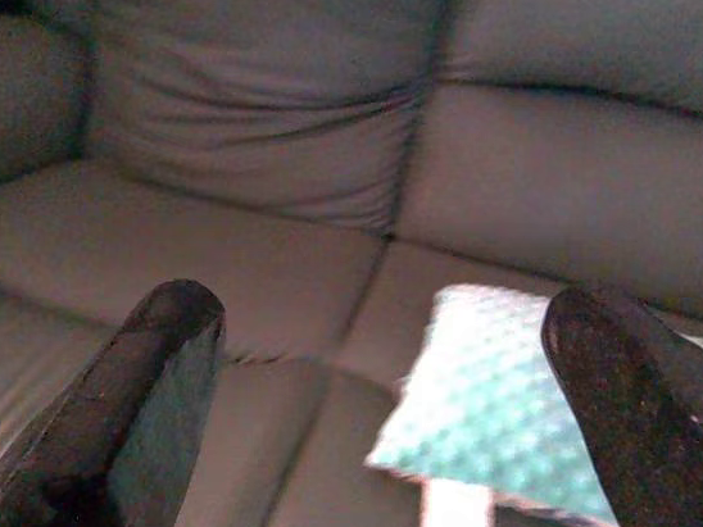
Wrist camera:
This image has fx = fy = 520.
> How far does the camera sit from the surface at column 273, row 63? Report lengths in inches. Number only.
27.9
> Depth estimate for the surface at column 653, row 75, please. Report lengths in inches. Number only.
25.5
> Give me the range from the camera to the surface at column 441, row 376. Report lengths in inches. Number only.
17.0
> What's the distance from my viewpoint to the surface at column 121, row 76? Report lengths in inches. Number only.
31.3
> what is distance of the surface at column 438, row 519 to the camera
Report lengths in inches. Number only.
14.6
